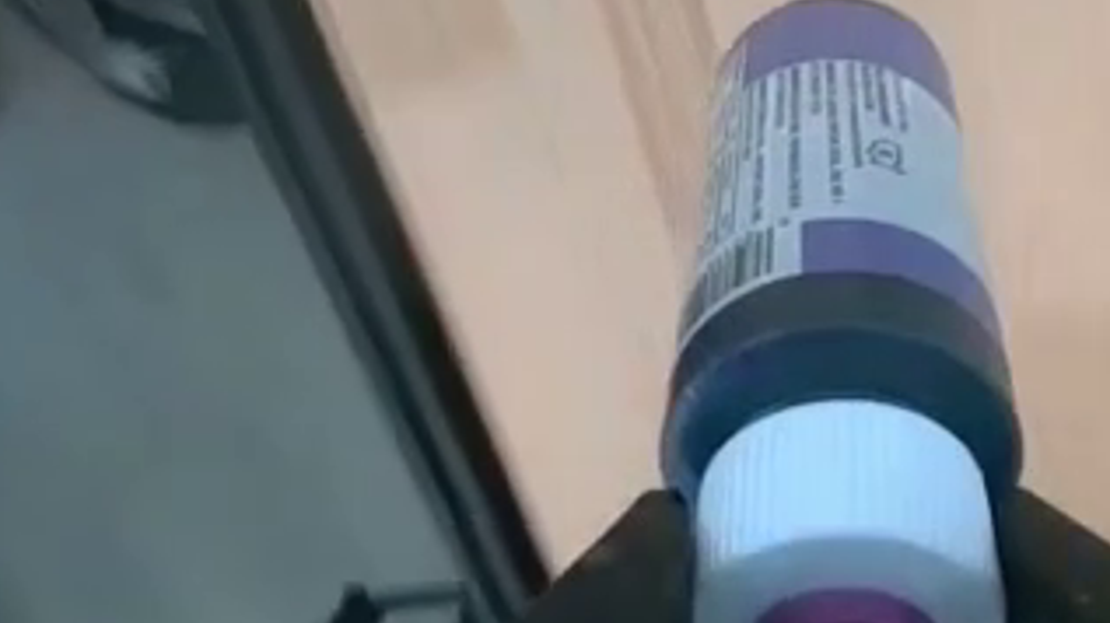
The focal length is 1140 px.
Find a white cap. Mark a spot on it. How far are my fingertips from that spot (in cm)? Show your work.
Where the fingertips would meet: at (836, 567), depth ≈ 10.9 cm
White cap: at (845, 491), depth ≈ 8.9 cm
Ahead = object depth − fingertip depth = 8.9 − 10.9 = -2.0 cm
Right of the fingertips ≈ -0.1 cm
Down from the fingertips ≈ -0.9 cm
Distance = √(ahead² + right² + down²) = √((-2.0)² + (-0.1)² + (-0.9)²) = 2.2 cm
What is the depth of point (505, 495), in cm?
33.4
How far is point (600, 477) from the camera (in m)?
0.323
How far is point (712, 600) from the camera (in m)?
0.090
